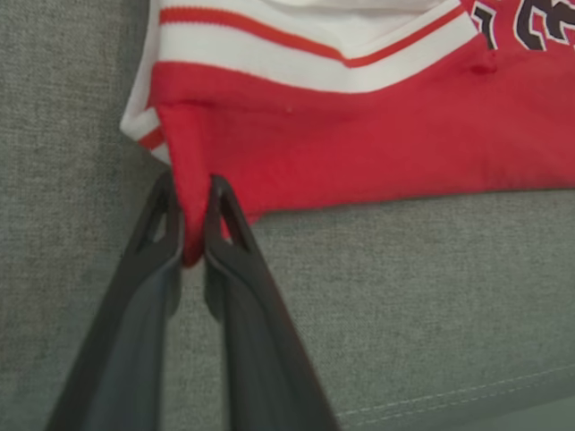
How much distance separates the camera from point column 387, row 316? 0.17m.
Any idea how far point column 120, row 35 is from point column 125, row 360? 0.10m.
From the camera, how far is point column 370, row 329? 0.16m.
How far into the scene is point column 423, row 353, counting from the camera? 0.18m.
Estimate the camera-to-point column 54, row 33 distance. 0.11m.
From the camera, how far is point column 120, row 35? 0.12m.
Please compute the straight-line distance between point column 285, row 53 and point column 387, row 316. 0.10m.
